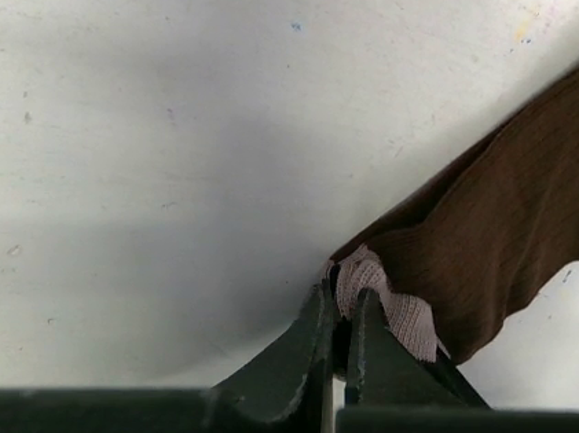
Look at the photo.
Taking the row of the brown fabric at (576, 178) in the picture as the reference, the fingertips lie below it.
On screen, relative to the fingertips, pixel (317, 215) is higher.
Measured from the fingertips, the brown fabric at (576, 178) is 3 in away.
